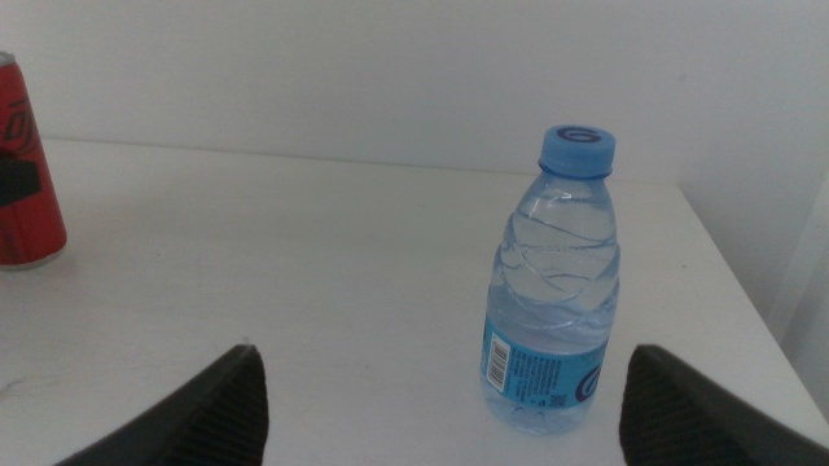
the red can @ (20, 168) forward distance from tips along the gripper's pointing direction = 28.6 centimetres
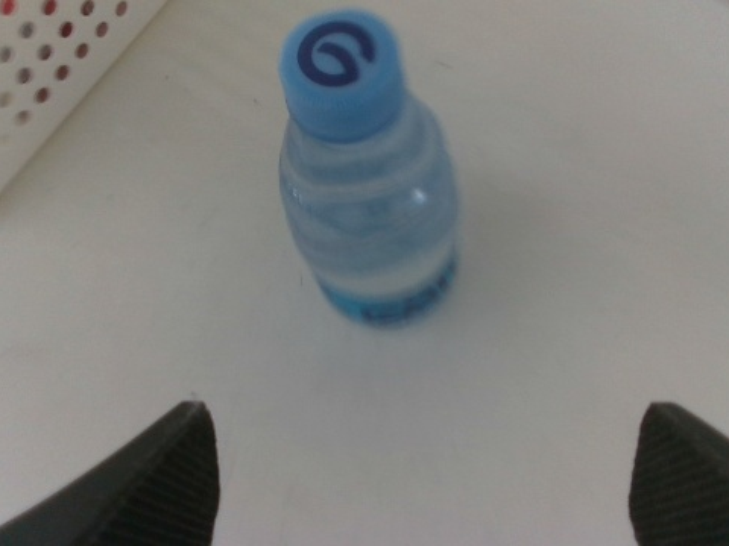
the white perforated dustbin @ (5, 91) forward distance from tips along the gripper's pointing direction = 23.2 centimetres
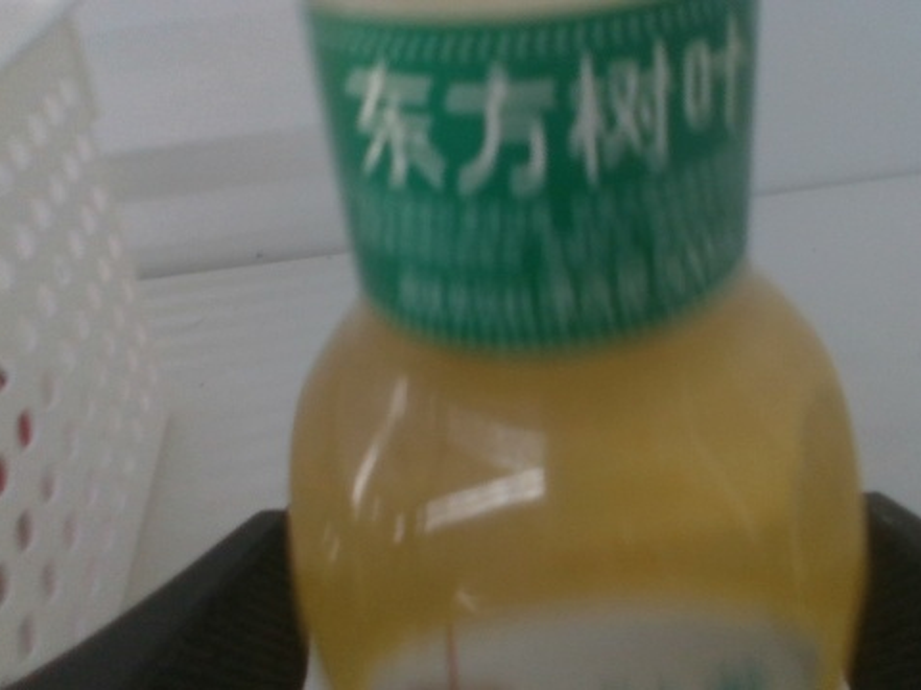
the bottle @ (578, 422) forward distance from tips along the gripper's pointing direction = 19.0 centimetres
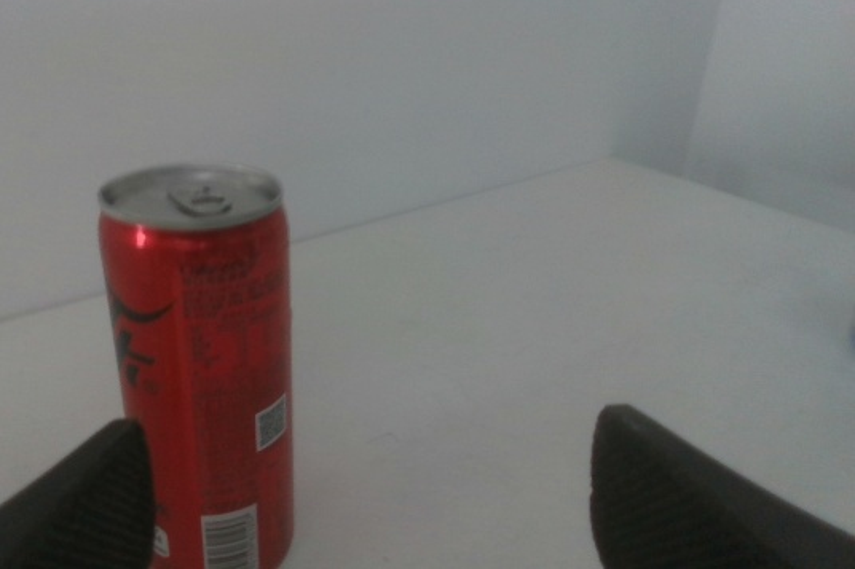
the can @ (200, 362) forward distance from tips along the gripper's pointing direction = 9.4 centimetres
